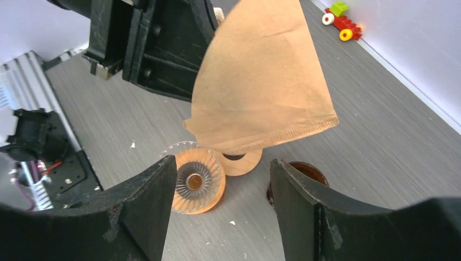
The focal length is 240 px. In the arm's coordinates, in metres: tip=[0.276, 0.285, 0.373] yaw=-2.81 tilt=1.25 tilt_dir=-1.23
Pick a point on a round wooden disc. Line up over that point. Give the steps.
Round wooden disc: at (239, 167)
Going straight down, the gripper lands at: (230, 205)
Gap right in the image ≈ 0.018 m
Gap up in the image ≈ 0.074 m
Image right, in the arm's axes = (cos(yaw), sin(yaw)) = (cos(-2.81), sin(-2.81)) = (-0.946, -0.326)
Image up, in the arm's axes = (-sin(yaw), cos(yaw)) = (0.326, -0.946)
Move = gap right * image right + gap up * image up = 0.018 * (-0.946, -0.326) + 0.074 * (0.326, -0.946) = (0.007, -0.076) m
New position = tip + move = (0.276, 0.285) + (0.007, -0.076) = (0.283, 0.209) m
Distance to move = sqrt(0.007^2 + (-0.076)^2) = 0.076 m
Already lined up (within 0.02 m)? 0.076 >= 0.02, so no
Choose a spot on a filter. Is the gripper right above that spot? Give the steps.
Filter: at (200, 181)
Going straight down, the gripper lands at: (230, 205)
Gap right in the image ≈ -0.047 m
Gap up in the image ≈ 0.028 m
Image right, in the arm's axes = (cos(yaw), sin(yaw)) = (cos(-2.81), sin(-2.81)) = (-0.946, -0.326)
Image up, in the arm's axes = (-sin(yaw), cos(yaw)) = (0.326, -0.946)
Move = gap right * image right + gap up * image up = -0.047 * (-0.946, -0.326) + 0.028 * (0.326, -0.946) = (0.054, -0.011) m
New position = tip + move = (0.276, 0.285) + (0.054, -0.011) = (0.330, 0.274) m
Distance to move = sqrt(0.054^2 + (-0.011)^2) = 0.055 m
Lined up (within 0.02 m)? 0.055 >= 0.02, so no
